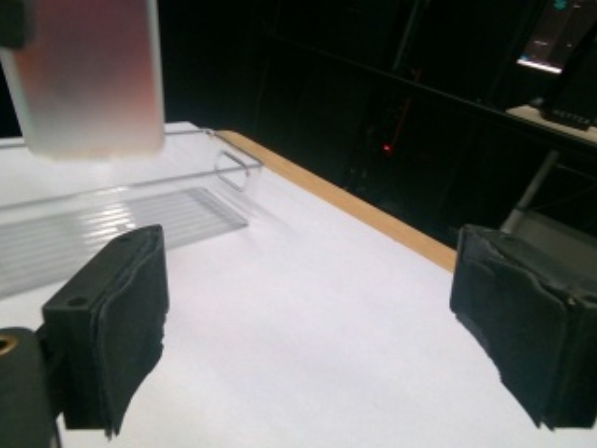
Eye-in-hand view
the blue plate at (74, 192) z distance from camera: not in this picture
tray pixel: (94, 219)
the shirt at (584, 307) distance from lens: no shirt visible
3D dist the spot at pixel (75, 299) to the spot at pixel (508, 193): 176 cm
